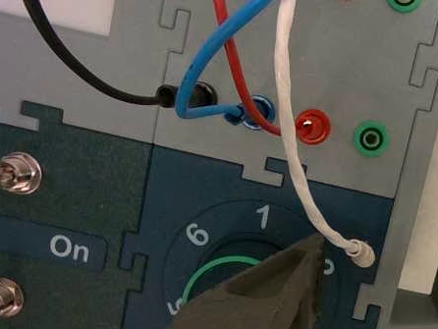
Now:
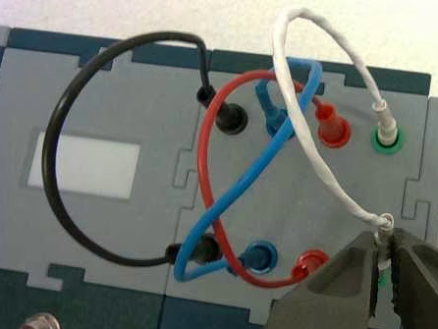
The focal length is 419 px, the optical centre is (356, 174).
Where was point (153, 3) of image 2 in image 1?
out of view
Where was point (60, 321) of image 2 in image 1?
[40, 162]
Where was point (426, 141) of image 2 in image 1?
out of view
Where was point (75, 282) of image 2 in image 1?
[52, 122]
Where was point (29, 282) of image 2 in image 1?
[1, 118]
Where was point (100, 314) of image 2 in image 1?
[84, 158]
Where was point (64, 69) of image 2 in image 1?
out of view
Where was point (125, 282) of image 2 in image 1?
[109, 127]
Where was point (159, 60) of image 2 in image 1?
out of view
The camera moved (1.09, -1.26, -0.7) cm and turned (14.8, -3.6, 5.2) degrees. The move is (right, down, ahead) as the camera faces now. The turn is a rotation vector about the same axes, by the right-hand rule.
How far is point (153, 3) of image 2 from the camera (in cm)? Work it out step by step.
Match in image 1: out of view, so can't triangulate
Estimated depth ≈ 28.8 cm
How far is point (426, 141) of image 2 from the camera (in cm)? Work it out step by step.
Match in image 1: out of view, so can't triangulate
Estimated depth ≈ 17.6 cm
